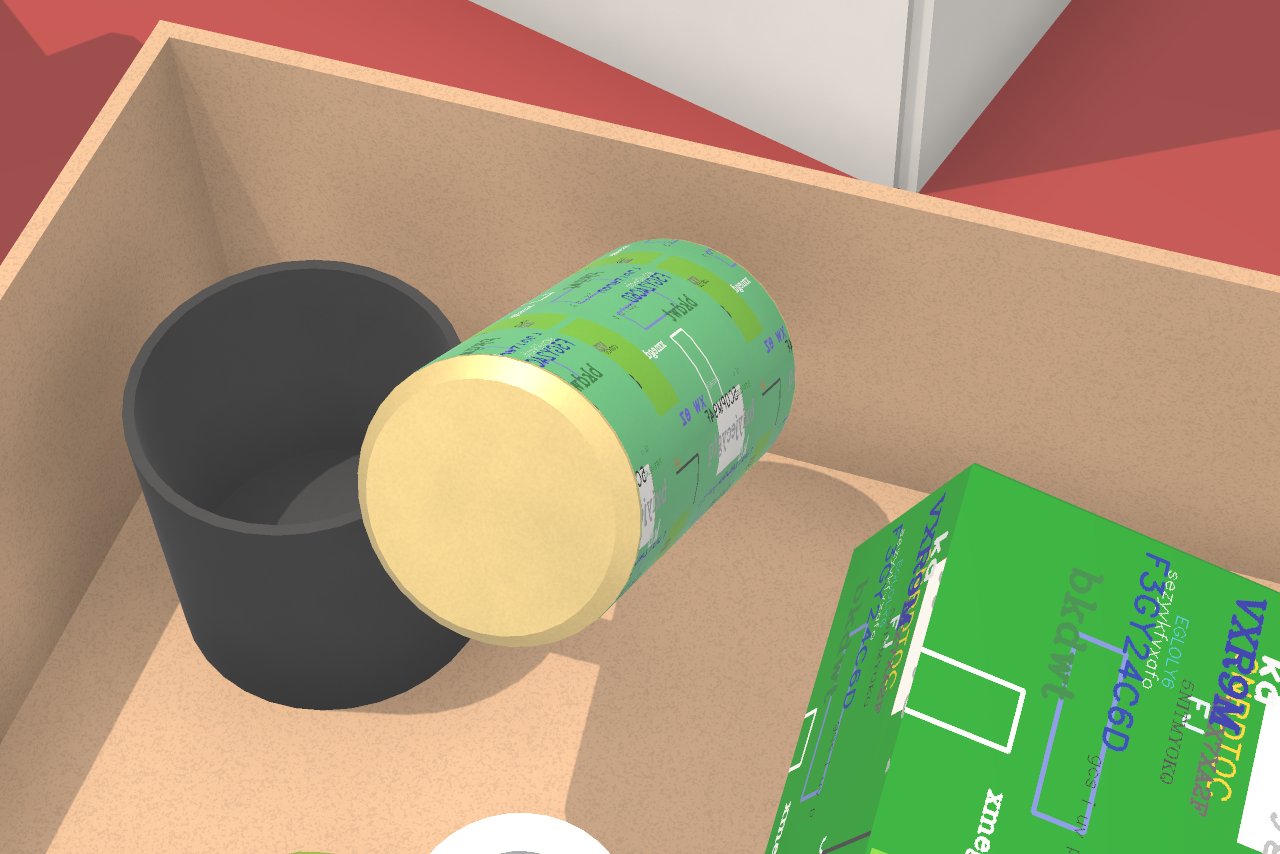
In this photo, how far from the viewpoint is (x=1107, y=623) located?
50.0 centimetres

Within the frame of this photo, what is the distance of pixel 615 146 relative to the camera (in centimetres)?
61.0

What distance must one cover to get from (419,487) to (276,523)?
17.2cm

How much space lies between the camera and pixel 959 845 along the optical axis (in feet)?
1.56

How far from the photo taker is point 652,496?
0.51 meters

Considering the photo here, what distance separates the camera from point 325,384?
66.8 cm

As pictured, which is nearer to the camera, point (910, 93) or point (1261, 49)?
point (910, 93)

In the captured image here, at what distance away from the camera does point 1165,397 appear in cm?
61.5

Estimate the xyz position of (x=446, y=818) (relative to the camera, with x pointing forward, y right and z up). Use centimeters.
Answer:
(62.5, -5.0, -10.2)

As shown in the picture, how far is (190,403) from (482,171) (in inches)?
3.95

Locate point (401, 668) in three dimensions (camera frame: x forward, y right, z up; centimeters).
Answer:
(63.8, -6.3, -6.4)

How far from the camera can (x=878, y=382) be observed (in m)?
0.65

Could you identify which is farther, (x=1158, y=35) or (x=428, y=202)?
(x=1158, y=35)

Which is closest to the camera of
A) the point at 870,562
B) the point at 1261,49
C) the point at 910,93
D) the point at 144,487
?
the point at 870,562

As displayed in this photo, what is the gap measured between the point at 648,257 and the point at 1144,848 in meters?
0.19

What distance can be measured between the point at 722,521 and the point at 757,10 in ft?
0.53

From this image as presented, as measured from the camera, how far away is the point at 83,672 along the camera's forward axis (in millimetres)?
655
